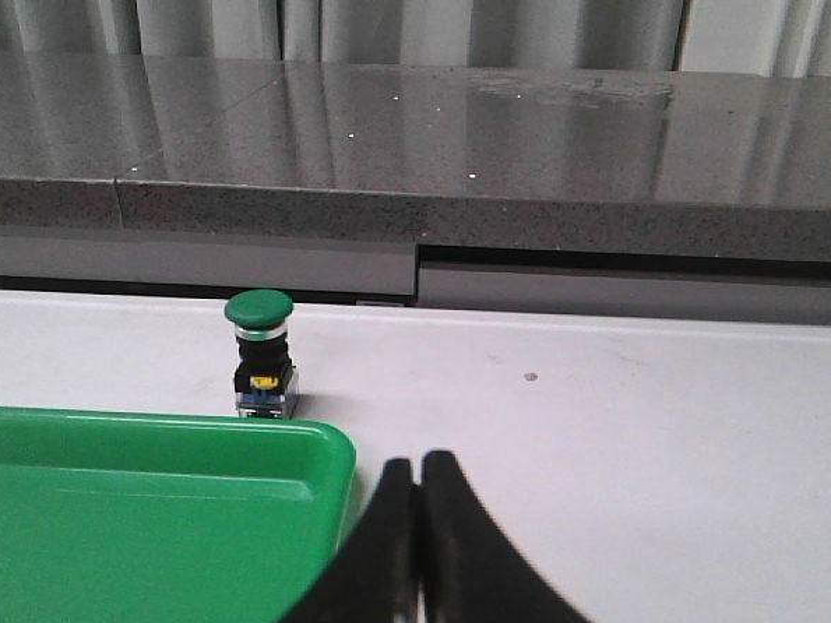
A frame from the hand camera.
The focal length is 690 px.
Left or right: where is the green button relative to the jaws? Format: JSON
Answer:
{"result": "left"}
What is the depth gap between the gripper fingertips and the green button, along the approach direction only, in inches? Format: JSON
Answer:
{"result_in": 10}
